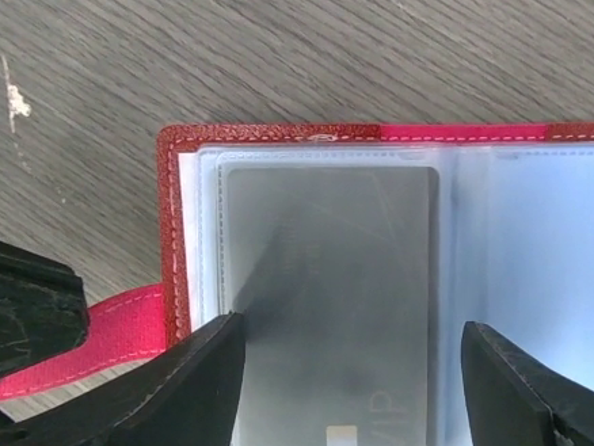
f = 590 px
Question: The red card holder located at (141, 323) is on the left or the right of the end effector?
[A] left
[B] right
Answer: A

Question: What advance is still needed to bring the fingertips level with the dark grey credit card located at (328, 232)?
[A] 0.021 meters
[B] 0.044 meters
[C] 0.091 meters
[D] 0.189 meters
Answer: A

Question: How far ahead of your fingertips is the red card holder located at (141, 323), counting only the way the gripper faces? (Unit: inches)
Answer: 0.3 inches

